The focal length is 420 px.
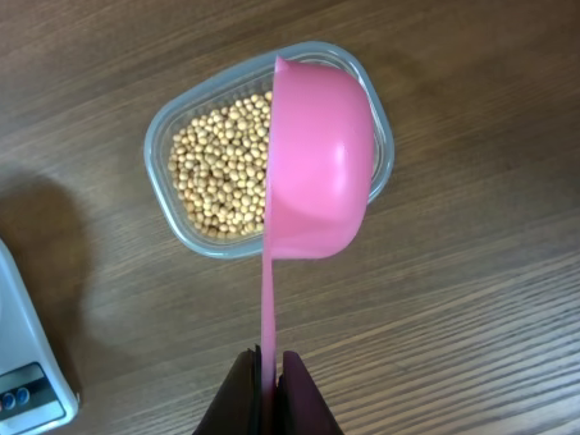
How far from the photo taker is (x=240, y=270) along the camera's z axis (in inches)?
13.79

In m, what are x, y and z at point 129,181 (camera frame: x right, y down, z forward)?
(-0.138, -0.031, 0.351)

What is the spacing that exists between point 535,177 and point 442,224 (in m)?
0.08

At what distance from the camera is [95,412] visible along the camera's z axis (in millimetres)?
358

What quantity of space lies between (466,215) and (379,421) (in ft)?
0.61

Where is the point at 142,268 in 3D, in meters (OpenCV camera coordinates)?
(-0.128, 0.044, 0.353)

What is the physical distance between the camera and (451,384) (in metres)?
0.35

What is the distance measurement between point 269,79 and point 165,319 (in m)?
0.22

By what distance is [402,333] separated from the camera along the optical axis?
1.140 ft

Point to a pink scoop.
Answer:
(315,163)

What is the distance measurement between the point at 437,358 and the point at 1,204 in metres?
0.40

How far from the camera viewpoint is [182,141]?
0.29m

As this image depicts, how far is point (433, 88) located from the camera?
1.118 ft

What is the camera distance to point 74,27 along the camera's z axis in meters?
0.35

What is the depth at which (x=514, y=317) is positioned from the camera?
1.129ft
